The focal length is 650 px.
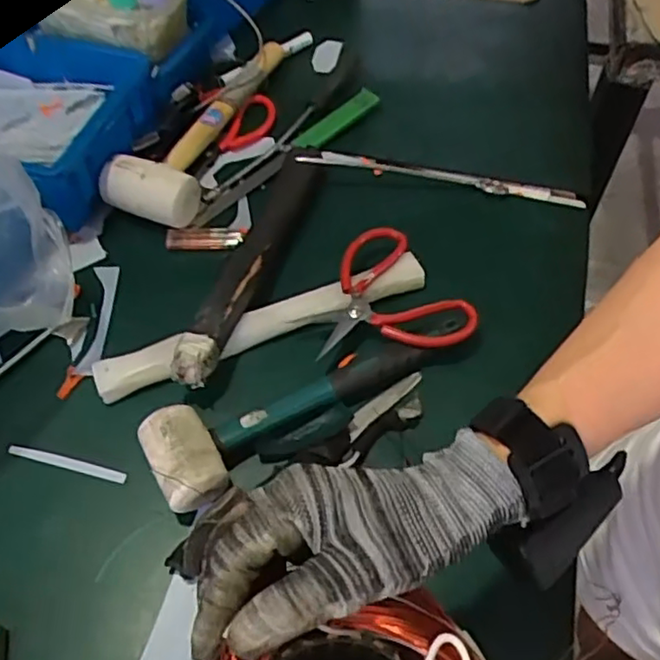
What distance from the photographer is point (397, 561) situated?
0.907ft

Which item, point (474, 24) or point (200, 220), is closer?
point (200, 220)

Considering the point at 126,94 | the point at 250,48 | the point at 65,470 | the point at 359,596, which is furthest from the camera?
the point at 250,48

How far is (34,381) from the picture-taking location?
0.544 metres

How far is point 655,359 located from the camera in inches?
12.20

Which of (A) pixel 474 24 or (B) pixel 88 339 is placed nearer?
(B) pixel 88 339

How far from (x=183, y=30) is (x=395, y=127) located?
0.849 feet

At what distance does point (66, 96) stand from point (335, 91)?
290mm

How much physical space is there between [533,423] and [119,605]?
320 millimetres

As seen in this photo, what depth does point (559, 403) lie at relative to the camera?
0.304 m

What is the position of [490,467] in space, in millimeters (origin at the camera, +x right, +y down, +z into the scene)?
(71, 61, 290)

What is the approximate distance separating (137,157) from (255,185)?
0.392 ft

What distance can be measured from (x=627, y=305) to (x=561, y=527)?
114 mm

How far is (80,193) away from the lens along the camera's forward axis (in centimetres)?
59.7

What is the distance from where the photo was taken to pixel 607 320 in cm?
31.7

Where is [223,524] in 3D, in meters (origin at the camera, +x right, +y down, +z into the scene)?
(-0.049, 0.089, 0.299)

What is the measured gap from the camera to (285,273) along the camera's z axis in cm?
67.8

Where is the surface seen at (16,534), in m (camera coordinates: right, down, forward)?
(-0.227, 0.149, 0.473)

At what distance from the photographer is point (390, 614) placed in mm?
287

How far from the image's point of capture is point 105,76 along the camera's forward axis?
687 millimetres

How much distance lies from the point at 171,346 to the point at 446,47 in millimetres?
592

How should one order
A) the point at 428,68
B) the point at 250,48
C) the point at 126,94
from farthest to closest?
the point at 428,68, the point at 250,48, the point at 126,94

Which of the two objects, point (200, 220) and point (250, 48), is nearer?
point (200, 220)
